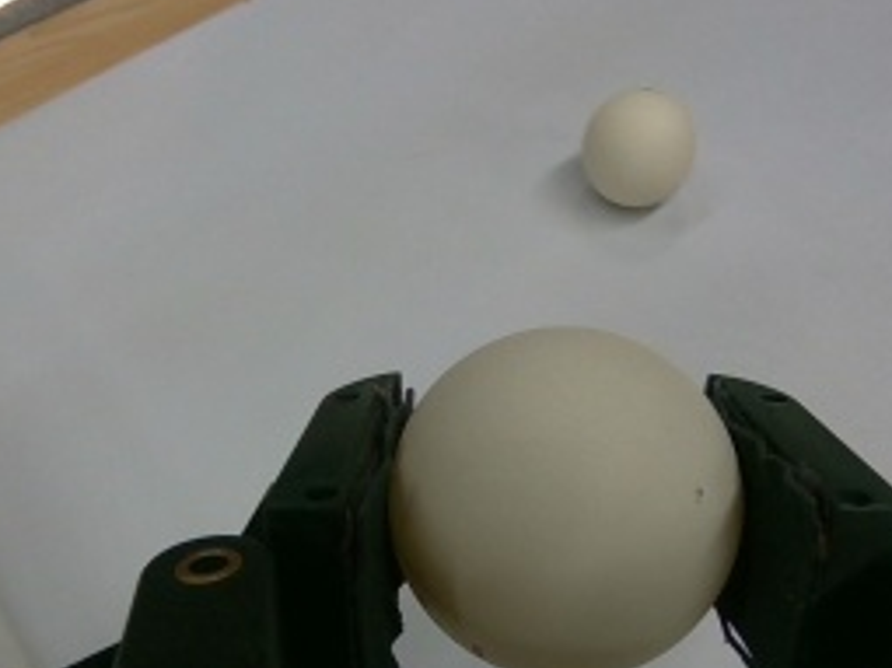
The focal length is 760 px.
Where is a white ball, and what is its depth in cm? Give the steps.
Pixel: (638, 131)
Endpoints: (582, 146), (694, 146)
Size in the image = 694 - 582 = 112 px
Actual size ≈ 3.9 cm
Distance = focal length · actual size / size in the image = 760 · 3.9 / 112 = 26.5 cm
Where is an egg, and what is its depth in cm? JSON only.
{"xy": [568, 508], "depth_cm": 7.6}
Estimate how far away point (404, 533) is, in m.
0.087
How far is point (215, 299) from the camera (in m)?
0.269
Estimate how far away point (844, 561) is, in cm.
7.2
